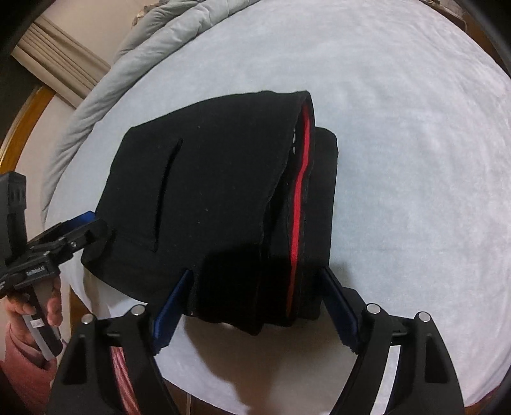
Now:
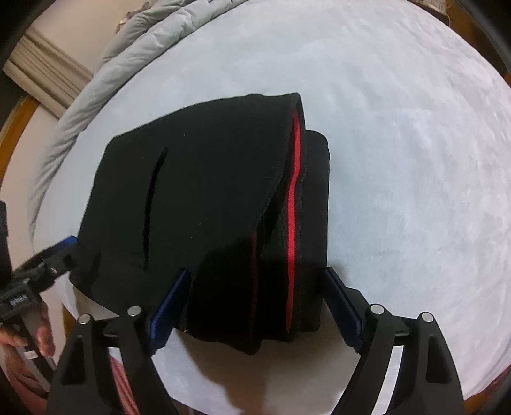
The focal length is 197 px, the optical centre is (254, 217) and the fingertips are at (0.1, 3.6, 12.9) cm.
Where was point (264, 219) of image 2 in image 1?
[269, 208]
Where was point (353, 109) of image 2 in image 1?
[364, 108]
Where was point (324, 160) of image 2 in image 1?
[332, 156]
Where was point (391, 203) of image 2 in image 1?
[396, 201]
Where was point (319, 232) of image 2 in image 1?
[324, 223]
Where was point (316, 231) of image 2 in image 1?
[321, 221]
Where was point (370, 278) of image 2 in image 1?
[372, 272]
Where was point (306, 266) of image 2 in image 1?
[308, 257]
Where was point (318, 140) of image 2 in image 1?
[327, 137]
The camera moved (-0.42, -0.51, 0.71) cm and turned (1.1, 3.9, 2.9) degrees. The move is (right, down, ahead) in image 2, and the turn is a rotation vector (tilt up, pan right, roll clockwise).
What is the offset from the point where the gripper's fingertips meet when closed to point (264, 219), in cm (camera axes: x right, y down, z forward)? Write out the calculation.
Match in image 1: (269, 208)
Lens distortion: small
Corrected for the turn = (269, 208) rotated by (-1.1, -3.9, -2.9) degrees = (255, 211)
Shift in x = 255 - 264 = -9 px, too small to triangulate
Estimated depth ≈ 11.8 cm
Right of the camera = (x - centre x) · depth / focal length = (264 - 254) · 11.8 / 197 = 0.6 cm
Down from the camera = (y - centre y) · depth / focal length = (219 - 217) · 11.8 / 197 = 0.1 cm
From the fingertips = (right, down, depth) - fingertips = (0.6, 0.1, 11.8) - (0.1, 3.6, 12.9) = (0.5, -3.5, -1.1) cm
Between the fingers? no
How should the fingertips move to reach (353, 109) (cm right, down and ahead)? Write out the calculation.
Match in image 1: (364, 108)
Lens distortion: too large to triangulate
Estimated depth ≈ 16.5 cm
Right of the camera ≈ 10.3 cm
Down from the camera ≈ -11.3 cm
From the fingertips = (right, down, depth) - fingertips = (10.3, -11.3, 16.5) - (0.1, 3.6, 12.9) = (10.2, -14.9, 3.6) cm
Between the fingers? no
